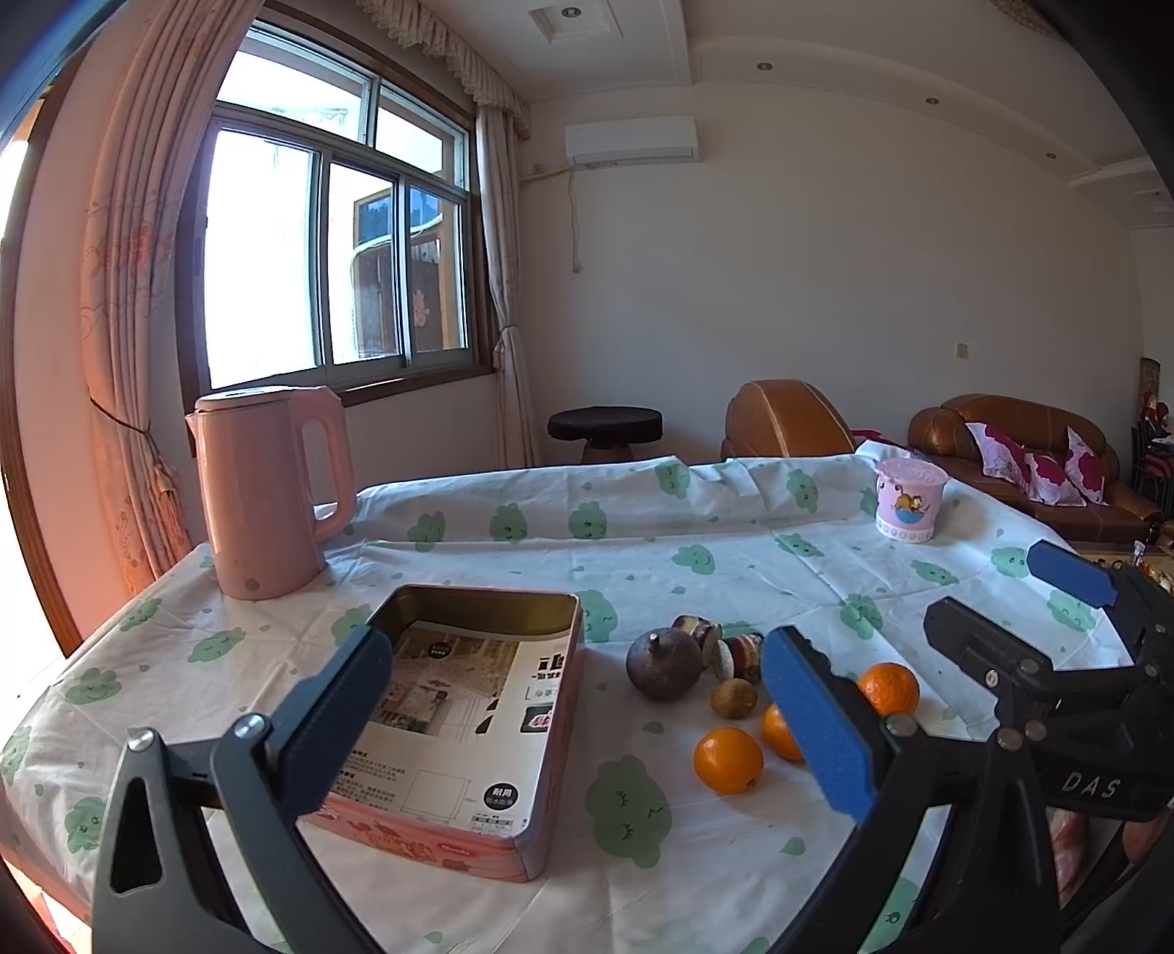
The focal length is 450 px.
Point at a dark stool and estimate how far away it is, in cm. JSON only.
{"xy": [609, 432], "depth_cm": 215.1}
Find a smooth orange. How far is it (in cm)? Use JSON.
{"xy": [727, 759], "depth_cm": 19.0}
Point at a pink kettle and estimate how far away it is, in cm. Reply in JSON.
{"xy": [266, 534], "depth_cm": 38.8}
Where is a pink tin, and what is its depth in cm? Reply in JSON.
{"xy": [910, 485], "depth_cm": 42.0}
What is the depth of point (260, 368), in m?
1.106
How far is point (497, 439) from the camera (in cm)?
250.4
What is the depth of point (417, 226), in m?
1.800
